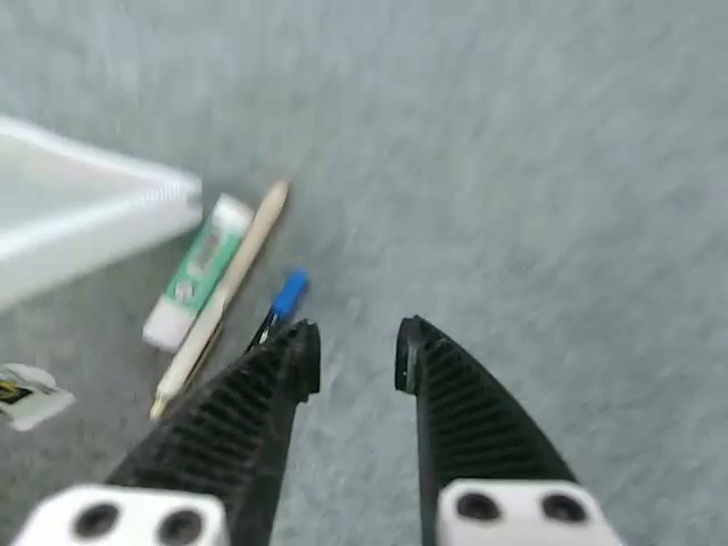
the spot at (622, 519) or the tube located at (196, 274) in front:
The tube located at (196, 274).
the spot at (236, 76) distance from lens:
11 inches.
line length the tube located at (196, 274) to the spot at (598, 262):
9 inches.
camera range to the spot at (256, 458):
3 inches.
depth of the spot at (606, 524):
3 inches.
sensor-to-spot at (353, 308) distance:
11 inches.
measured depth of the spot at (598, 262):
12 inches.
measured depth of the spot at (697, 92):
12 inches.
